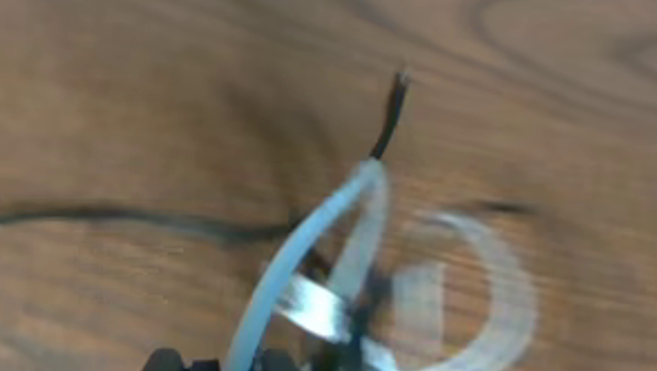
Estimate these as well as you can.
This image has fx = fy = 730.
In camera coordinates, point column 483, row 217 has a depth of 17.0 inches.
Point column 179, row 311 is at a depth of 14.4 inches.
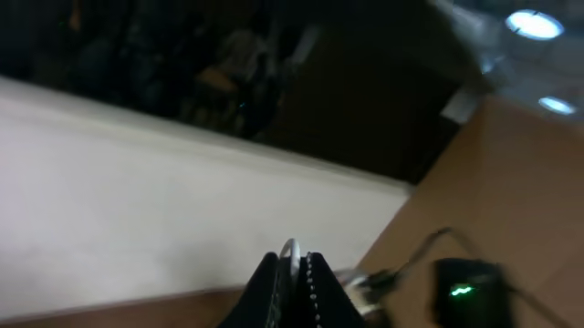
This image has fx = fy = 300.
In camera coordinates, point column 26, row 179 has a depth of 14.6 inches.
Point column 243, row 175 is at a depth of 22.4 inches.
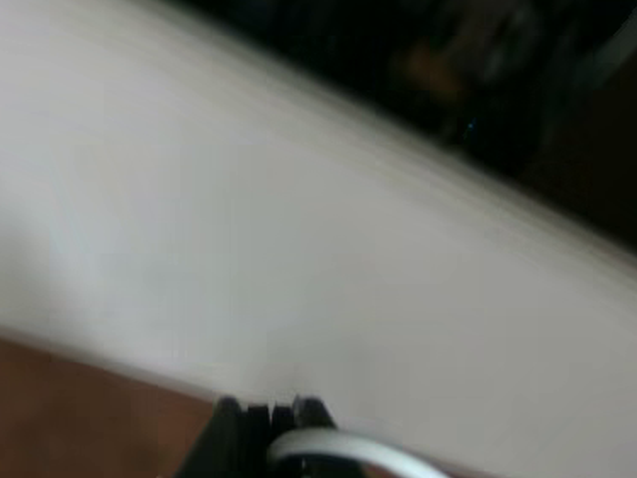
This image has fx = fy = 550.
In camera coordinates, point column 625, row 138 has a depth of 42.2 inches.
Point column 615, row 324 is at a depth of 25.9 inches.
